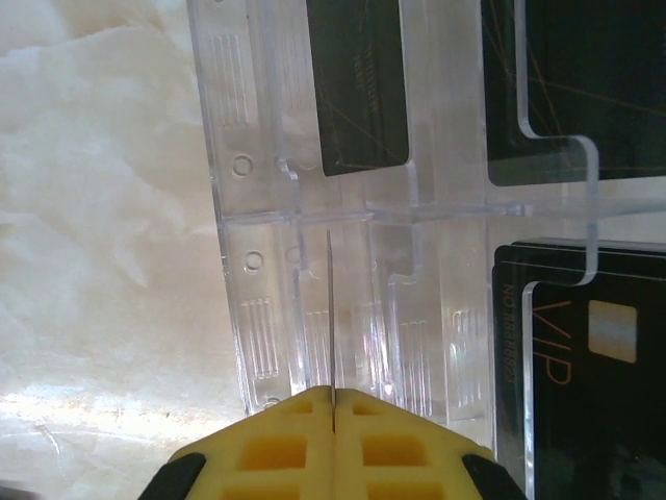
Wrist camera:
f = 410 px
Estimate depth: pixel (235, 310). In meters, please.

That's 0.16 meters.

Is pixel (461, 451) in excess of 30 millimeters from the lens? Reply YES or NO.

YES.

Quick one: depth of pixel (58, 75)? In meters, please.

About 0.14 meters from the camera.

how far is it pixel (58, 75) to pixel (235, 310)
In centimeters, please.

That's roughly 11 centimeters.

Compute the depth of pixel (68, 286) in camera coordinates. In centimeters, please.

Somewhere near 16 centimeters.

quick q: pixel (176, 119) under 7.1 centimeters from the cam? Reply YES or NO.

NO.

